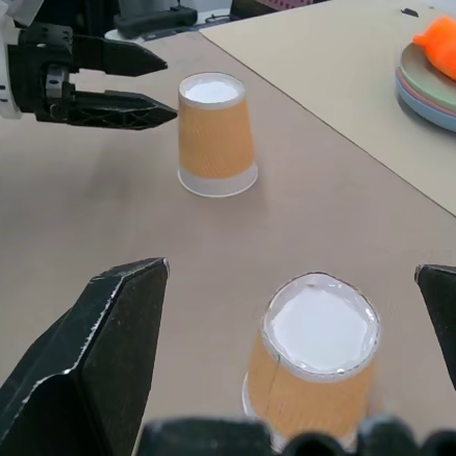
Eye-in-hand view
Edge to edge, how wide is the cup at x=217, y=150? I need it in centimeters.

6.1 centimeters

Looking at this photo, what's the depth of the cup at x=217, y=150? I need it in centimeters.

34.4 centimeters

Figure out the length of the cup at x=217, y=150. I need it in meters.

0.102 meters

